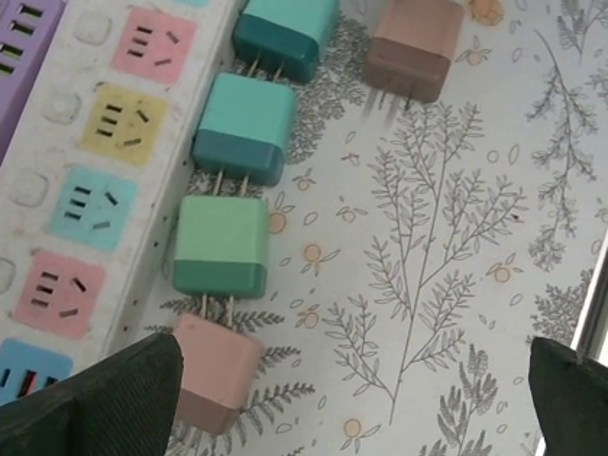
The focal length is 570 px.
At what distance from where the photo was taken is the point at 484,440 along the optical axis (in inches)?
10.38

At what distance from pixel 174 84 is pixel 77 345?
12.8 centimetres

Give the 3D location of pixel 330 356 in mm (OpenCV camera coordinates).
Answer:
(13, 64, 277)

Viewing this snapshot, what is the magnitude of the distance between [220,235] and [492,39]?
0.181 meters

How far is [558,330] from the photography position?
10.74 inches

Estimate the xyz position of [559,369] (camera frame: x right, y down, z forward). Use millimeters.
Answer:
(56, 31, 118)

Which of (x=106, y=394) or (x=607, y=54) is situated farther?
(x=607, y=54)

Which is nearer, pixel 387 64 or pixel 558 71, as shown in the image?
pixel 387 64

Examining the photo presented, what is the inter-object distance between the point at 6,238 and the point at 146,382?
177 mm

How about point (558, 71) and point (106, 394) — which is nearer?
point (106, 394)

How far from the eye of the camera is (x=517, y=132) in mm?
296

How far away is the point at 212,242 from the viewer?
0.266 meters

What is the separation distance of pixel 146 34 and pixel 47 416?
0.233 meters

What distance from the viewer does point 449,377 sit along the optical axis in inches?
10.68

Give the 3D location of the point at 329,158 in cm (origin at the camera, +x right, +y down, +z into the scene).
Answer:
(1.4, -3.6, 29.9)

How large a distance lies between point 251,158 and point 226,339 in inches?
3.36

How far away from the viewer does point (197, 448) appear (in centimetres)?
27.2

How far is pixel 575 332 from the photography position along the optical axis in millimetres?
272

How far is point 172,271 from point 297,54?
12.4 centimetres

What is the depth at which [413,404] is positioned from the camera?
0.270 metres

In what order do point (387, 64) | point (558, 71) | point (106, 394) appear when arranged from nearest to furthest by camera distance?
point (106, 394)
point (387, 64)
point (558, 71)

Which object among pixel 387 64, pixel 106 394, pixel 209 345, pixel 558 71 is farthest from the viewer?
pixel 558 71

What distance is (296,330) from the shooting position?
0.281 metres
